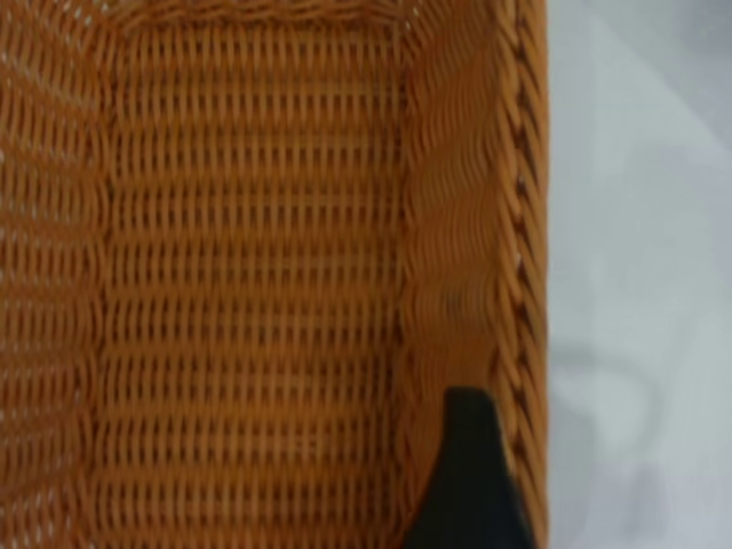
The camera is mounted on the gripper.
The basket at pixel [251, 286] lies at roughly 26 cm from the camera.
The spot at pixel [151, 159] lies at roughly 26 cm from the camera.
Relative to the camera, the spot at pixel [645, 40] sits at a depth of 28 cm.
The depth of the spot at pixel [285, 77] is 27 cm.
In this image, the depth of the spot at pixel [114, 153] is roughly 26 cm.
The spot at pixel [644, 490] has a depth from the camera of 27 cm.
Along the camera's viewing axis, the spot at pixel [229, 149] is 26 cm out.
